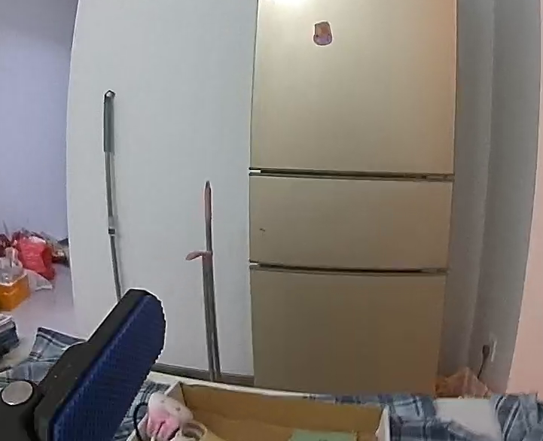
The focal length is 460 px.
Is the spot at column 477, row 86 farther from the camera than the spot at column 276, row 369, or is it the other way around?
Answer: The spot at column 477, row 86.
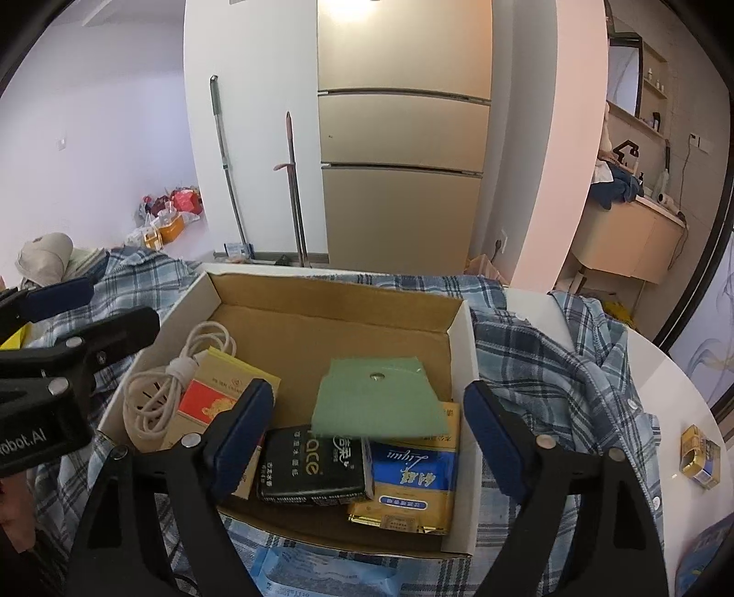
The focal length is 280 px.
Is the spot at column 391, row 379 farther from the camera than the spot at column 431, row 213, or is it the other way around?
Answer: The spot at column 431, row 213.
